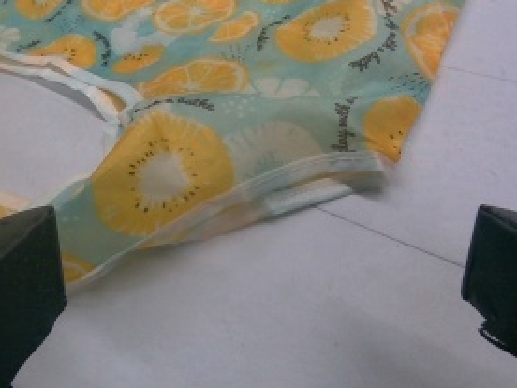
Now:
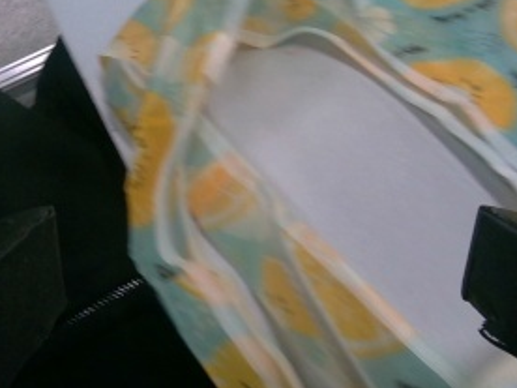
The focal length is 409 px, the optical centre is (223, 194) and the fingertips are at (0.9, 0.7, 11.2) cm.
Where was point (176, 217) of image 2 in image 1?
out of view
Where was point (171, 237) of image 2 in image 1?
out of view
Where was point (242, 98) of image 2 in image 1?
out of view
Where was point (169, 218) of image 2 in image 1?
out of view
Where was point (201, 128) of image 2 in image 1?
out of view
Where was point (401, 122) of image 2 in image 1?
[27, 90]
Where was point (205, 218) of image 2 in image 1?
out of view
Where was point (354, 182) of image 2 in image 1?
out of view
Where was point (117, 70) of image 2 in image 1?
out of view
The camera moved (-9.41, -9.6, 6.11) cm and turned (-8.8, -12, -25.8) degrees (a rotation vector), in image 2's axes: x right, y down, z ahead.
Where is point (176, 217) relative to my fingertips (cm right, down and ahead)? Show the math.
Same point in image 1: out of view, so can't triangulate
Estimated depth ≈ 14.8 cm
Right of the camera = (x - centre x) · depth / focal length = (176 - 223) · 14.8 / 409 = -1.7 cm
Down from the camera = (y - centre y) · depth / focal length = (217 - 194) · 14.8 / 409 = 0.8 cm
From the fingertips = (right, down, depth) - fingertips = (-1.7, 0.8, 14.8) - (0.9, 0.7, 11.2) = (-2.6, 0.1, 3.6) cm
Is that point where the fingertips would close? no
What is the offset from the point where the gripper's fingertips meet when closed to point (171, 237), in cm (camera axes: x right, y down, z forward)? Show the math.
Same point in image 1: out of view, so can't triangulate
Estimated depth ≈ 14.1 cm
Right of the camera = (x - centre x) · depth / focal length = (171 - 223) · 14.1 / 409 = -1.8 cm
Down from the camera = (y - centre y) · depth / focal length = (237 - 194) · 14.1 / 409 = 1.5 cm
From the fingertips = (right, down, depth) - fingertips = (-1.8, 1.5, 14.1) - (0.9, 0.7, 11.2) = (-2.7, 0.8, 2.9) cm
Is that point where the fingertips would close? no
